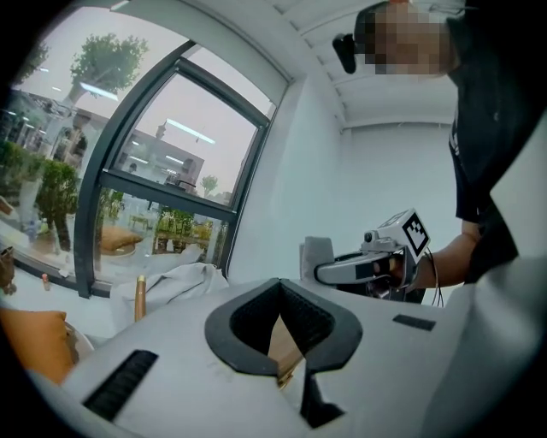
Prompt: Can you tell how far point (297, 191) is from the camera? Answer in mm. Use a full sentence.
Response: Looking through the camera, point (297, 191) is about 914 mm away.

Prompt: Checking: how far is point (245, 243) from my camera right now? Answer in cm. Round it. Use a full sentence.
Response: Along the camera's viewing axis, point (245, 243) is 81 cm out.

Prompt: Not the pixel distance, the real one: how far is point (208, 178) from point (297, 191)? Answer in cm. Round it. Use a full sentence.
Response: The 3D distance between point (208, 178) and point (297, 191) comes to 61 cm.

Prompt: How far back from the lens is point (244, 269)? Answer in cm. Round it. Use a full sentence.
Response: Point (244, 269) has a depth from the camera of 76 cm.

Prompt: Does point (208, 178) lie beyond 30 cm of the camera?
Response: yep

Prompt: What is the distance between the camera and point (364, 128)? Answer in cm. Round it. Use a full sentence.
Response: From where the picture was taken, point (364, 128) is about 142 cm away.

